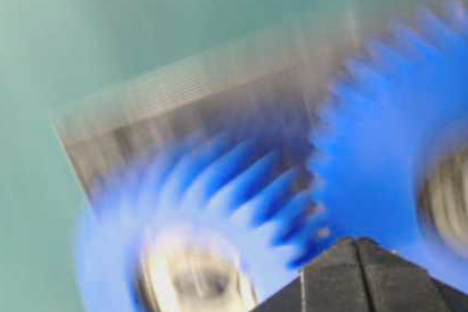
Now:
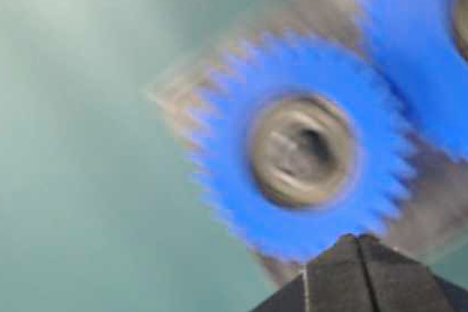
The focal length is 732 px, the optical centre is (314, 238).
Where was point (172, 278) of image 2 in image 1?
[59, 279]
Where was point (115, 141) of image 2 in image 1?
[2, 115]
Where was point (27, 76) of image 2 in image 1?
out of view
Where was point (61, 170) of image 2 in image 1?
out of view
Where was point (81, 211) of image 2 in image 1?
out of view
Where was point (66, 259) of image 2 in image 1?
out of view
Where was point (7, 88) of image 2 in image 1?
out of view
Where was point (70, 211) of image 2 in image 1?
out of view
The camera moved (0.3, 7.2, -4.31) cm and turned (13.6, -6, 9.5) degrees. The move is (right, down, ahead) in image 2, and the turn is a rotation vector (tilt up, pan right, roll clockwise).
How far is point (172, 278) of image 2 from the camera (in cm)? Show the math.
Match in image 1: (59, 279)
Lens distortion: small
Without the rotation = (59, 279) rotated by (-13.6, 6, -9.5) degrees = (157, 491)
Parallax in y = 491 - 278 = 213 px
Pixels from centre = 491 - 238 = 253 px
Depth = (focal length * move down - pixels from centre * move ahead) / parallax = (732 * 7.2 - 253 * (-4.31)) / 213 = (5270.4 - (-1090.43)) / 213 = 6360.83 / 213 = 29.9 cm
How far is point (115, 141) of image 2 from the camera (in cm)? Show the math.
Match in image 1: (2, 115)
Lens distortion: small
Without the rotation = (2, 115) rotated by (-13.6, 6, -9.5) degrees = (89, 335)
Parallax in y = 335 - 141 = 194 px
Pixels from centre = 335 - 238 = 97 px
Depth = (focal length * move down - pixels from centre * move ahead) / parallax = (732 * 7.2 - 97 * (-4.31)) / 194 = (5270.4 - (-418.07)) / 194 = 5688.47 / 194 = 29.3 cm
